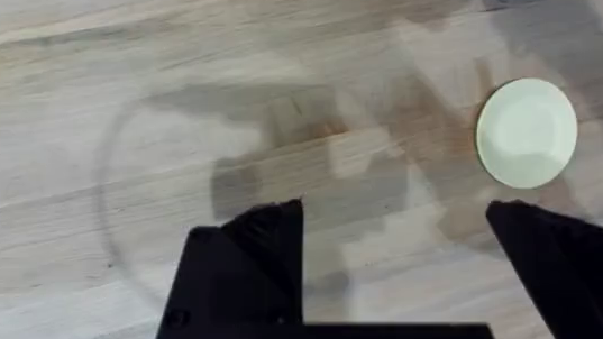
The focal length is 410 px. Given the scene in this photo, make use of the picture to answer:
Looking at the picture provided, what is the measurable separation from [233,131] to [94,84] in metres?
0.129

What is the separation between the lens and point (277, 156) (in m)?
0.400

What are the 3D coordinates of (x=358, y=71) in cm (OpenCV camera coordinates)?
(5.6, -9.6, 40.5)

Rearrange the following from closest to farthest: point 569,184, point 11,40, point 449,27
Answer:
1. point 11,40
2. point 449,27
3. point 569,184

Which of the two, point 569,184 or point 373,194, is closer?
point 373,194

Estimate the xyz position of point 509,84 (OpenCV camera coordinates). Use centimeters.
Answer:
(21.4, -8.7, 42.2)

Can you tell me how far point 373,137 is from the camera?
0.412 m

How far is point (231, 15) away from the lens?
0.383m

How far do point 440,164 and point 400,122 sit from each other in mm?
62

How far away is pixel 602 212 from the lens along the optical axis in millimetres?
457

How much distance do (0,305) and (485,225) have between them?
0.483 meters

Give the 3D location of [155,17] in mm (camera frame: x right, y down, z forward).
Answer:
(-132, -137, 374)

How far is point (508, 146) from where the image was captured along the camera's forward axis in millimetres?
429

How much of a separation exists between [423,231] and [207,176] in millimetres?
230

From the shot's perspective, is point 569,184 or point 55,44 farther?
point 569,184

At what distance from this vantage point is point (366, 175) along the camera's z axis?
16.30 inches

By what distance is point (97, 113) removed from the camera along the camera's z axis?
1.222 ft

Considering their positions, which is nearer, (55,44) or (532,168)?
(55,44)

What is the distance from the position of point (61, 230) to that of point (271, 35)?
0.872 ft

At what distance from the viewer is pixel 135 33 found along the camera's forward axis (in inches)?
14.66

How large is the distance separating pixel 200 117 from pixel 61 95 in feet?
0.399

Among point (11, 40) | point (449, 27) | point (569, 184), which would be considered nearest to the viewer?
point (11, 40)

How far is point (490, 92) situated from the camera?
426mm
